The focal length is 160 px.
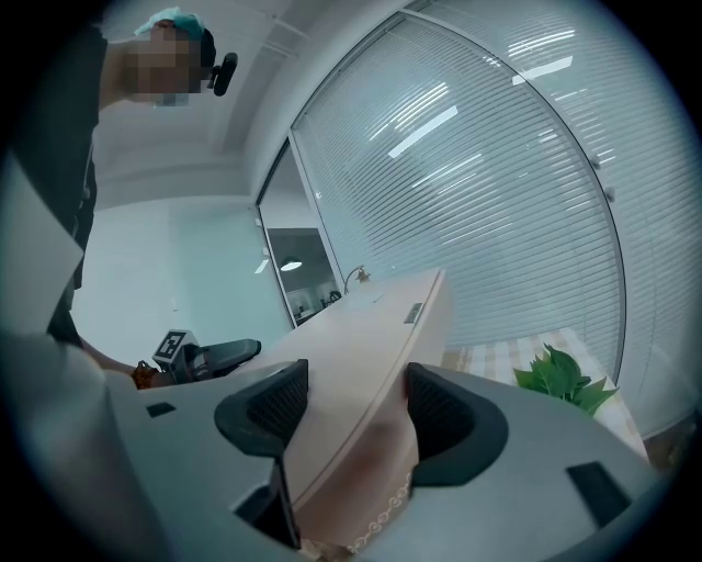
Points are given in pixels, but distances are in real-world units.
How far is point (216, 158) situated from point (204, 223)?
1.115m

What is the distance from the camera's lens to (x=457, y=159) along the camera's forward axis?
0.425m

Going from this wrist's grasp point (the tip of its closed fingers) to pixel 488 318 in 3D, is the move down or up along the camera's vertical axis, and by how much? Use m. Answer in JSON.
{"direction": "down", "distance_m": 0.082}

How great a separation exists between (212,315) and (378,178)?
5.182 feet

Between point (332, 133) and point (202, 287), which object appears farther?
point (202, 287)

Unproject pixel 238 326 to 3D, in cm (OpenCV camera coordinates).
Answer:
(-100.3, 41.9, 125.9)

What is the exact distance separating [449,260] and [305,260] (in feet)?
7.257

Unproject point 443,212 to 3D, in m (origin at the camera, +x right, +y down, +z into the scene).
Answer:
(0.312, -0.228, 0.506)

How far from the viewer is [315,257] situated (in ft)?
8.454

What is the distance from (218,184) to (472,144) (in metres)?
2.377

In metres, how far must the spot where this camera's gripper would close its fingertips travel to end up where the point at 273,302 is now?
1.609

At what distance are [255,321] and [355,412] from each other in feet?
5.259

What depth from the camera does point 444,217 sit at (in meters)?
0.508

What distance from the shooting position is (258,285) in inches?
57.39

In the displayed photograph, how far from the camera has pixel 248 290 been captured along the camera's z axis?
1.391m

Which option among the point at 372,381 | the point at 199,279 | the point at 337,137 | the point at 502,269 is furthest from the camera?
the point at 199,279

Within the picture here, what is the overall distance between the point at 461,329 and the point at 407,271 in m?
0.302

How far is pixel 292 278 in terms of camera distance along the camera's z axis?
7.575 feet

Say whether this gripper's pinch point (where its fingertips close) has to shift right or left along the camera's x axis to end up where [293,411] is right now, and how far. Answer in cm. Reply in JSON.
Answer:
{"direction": "left", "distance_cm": 2.6}

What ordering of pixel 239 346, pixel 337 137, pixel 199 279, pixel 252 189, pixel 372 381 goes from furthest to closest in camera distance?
pixel 252 189, pixel 199 279, pixel 337 137, pixel 239 346, pixel 372 381

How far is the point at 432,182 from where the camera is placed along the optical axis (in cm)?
50.3

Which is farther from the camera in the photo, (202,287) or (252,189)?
(252,189)

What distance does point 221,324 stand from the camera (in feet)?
3.842

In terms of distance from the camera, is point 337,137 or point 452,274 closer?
point 452,274

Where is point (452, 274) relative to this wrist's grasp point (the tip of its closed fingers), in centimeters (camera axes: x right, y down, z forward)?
(35.4, -6.6, 42.1)

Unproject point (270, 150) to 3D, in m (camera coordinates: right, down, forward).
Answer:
(-0.732, -1.137, 1.167)

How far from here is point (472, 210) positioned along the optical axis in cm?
44.1
